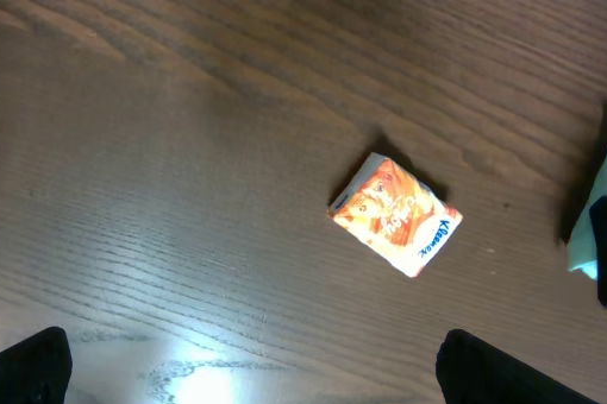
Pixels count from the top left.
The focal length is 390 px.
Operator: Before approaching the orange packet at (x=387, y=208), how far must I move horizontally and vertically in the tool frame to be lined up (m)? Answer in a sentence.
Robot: It's 0.087 m right and 0.033 m down in the gripper's frame.
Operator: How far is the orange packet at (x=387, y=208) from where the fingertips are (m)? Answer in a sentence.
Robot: The orange packet at (x=387, y=208) lies roughly 0.179 m from the fingertips.
